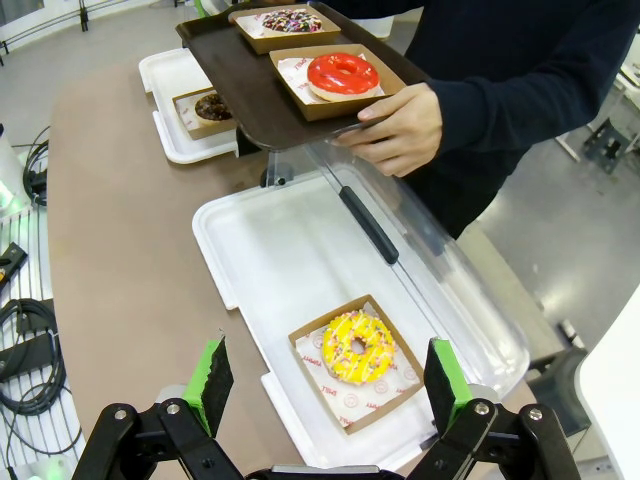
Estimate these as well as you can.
**Width across the yellow donut at x=352, y=367, please.
(a) 5.9 centimeters
(b) 9.1 centimeters**
(b) 9.1 centimeters

**distance camera the yellow donut at x=352, y=367
(a) 241.9 centimeters
(b) 42.6 centimeters
(c) 76.0 centimeters
(d) 135.5 centimeters**
(b) 42.6 centimeters

